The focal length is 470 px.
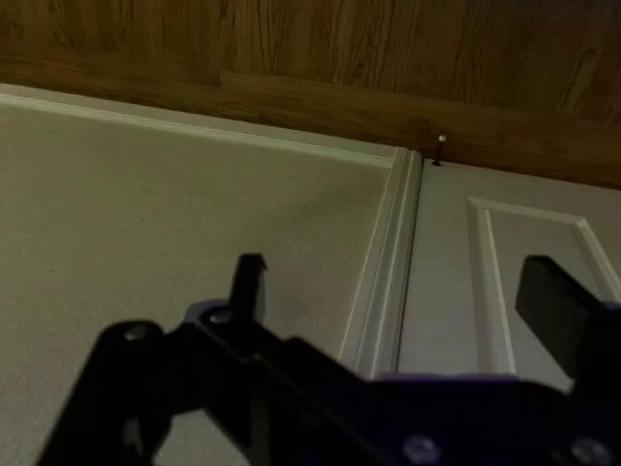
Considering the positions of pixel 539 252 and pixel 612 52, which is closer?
pixel 539 252

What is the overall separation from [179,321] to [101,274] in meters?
0.170

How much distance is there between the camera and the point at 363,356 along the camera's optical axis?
23.57 inches

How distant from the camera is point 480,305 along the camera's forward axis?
739 millimetres

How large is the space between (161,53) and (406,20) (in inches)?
26.67

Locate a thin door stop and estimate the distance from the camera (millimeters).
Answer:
[438,150], 1248 millimeters

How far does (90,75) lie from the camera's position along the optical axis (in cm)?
142.2

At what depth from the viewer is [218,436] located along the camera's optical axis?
1.652 feet

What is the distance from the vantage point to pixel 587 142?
1.185 m

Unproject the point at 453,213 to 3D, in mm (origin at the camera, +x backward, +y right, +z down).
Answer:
(-1007, 302, -40)

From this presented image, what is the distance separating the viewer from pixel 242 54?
1283 millimetres

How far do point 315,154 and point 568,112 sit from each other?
0.627 m

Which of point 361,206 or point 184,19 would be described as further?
point 184,19

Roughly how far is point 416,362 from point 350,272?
20.4 centimetres

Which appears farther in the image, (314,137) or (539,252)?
(314,137)

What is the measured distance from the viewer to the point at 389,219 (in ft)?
3.048

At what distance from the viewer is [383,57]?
120.3 centimetres

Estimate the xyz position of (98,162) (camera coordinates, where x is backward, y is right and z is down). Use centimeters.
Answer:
(-107.8, -48.3, -16.1)
